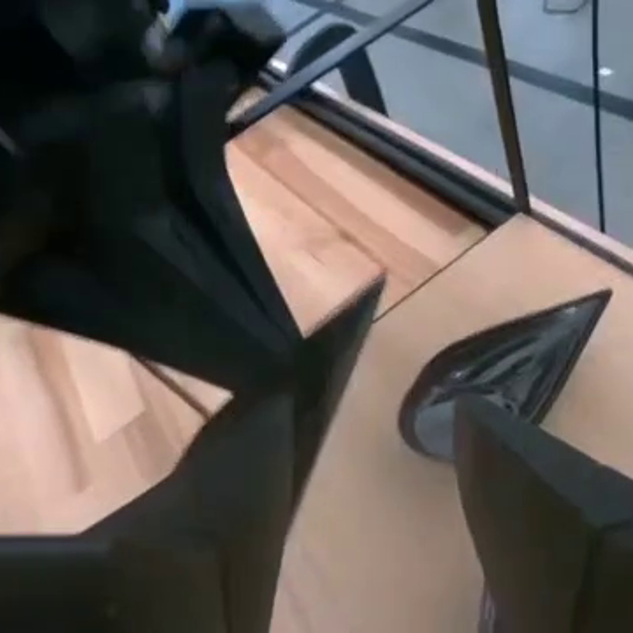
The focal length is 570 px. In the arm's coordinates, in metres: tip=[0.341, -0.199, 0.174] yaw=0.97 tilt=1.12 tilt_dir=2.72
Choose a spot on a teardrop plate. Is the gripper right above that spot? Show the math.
Teardrop plate: at (505, 373)
Where the gripper would land: (487, 609)
Gap right in the picture ≈ 0.026 m
Gap up in the picture ≈ 0.083 m
Picture right, in the arm's axes = (cos(yaw), sin(yaw)) = (cos(0.97), sin(0.97)) = (0.565, 0.825)
Picture up, in the arm's axes = (-sin(yaw), cos(yaw)) = (-0.825, 0.565)
Move = gap right × picture right + gap up × picture up = 0.026 × (0.565, 0.825) + 0.083 × (-0.825, 0.565) = (-0.054, 0.068) m
Goal = tip + move = (0.341, -0.199) + (-0.054, 0.068) = (0.287, -0.131) m
Length of the move = √((-0.054)² + 0.068²) = 0.087 m
Lined up (within 0.02 m)? 0.087 ≥ 0.02, so no
